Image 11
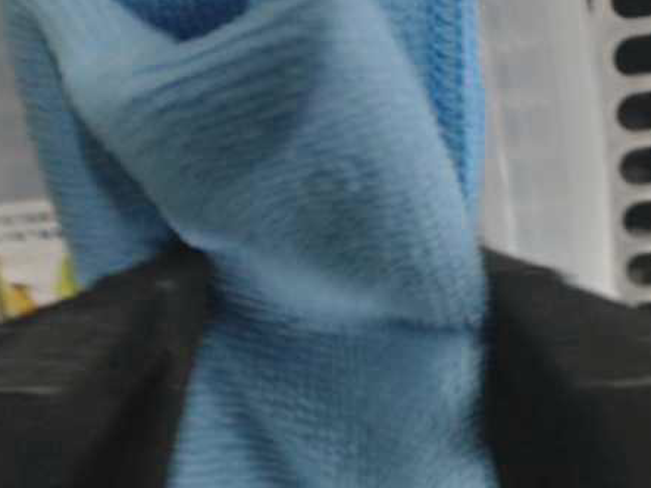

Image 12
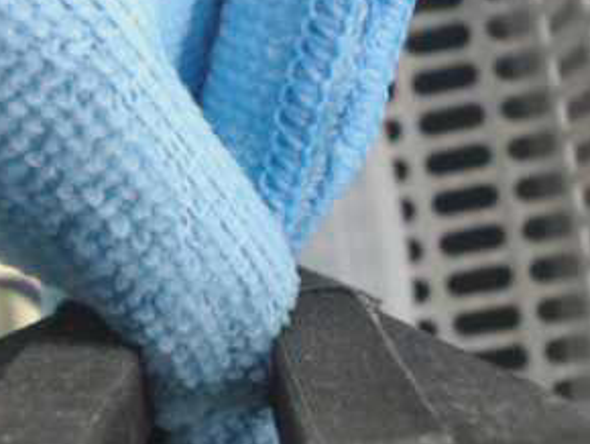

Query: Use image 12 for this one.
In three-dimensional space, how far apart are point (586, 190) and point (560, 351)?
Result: In the real scene, point (586, 190) and point (560, 351) are separated by 6.4 cm, point to point.
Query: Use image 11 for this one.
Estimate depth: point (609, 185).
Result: Point (609, 185) sits 20.4 cm from the camera.
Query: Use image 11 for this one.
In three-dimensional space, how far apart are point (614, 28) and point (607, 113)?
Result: The direct distance between point (614, 28) and point (607, 113) works out to 1.8 cm.
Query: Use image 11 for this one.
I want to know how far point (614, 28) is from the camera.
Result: Point (614, 28) is at a depth of 19.2 cm.
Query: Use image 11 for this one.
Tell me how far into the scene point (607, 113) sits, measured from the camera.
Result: By my estimate, point (607, 113) is 19.9 cm from the camera.
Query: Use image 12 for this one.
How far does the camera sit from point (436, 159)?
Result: Measured from the camera, point (436, 159) is 44.7 cm away.
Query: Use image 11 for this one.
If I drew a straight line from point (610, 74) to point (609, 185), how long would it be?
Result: Measured in 3D, the distance from point (610, 74) to point (609, 185) is 2.5 cm.
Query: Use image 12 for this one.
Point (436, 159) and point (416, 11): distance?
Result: Measured point to point, point (436, 159) and point (416, 11) are 5.1 cm apart.
